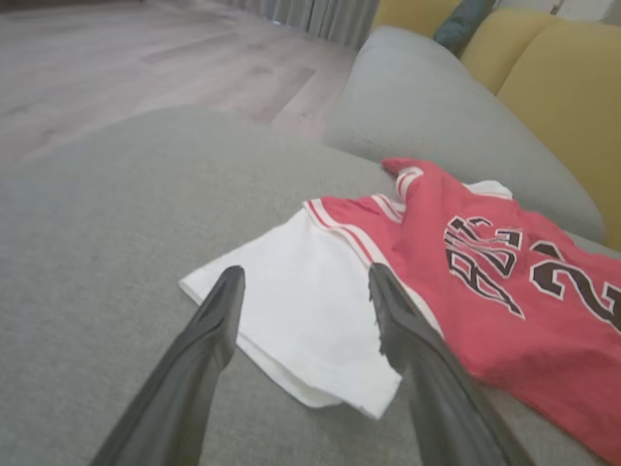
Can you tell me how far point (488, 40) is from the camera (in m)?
1.689

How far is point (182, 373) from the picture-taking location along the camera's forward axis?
6.4 centimetres

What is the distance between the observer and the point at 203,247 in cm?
20.7

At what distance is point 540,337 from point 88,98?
138.7 centimetres

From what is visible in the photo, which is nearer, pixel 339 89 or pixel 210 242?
pixel 210 242

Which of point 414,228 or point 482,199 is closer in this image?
point 414,228

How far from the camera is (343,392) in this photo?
0.146m

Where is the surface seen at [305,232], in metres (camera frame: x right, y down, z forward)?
(-0.004, 0.000, 0.238)

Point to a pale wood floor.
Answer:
(21, 65)

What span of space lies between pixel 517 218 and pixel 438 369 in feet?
1.030

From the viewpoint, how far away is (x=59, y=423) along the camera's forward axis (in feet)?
0.397

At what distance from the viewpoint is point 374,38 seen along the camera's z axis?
1.728 metres

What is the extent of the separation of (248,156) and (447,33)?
2.282 meters

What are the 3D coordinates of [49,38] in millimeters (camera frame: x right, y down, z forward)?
(-1198, -897, 1401)

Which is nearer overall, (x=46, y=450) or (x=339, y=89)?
(x=46, y=450)

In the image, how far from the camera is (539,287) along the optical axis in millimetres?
231

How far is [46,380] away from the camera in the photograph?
0.430 feet

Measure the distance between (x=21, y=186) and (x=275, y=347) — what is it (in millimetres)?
223
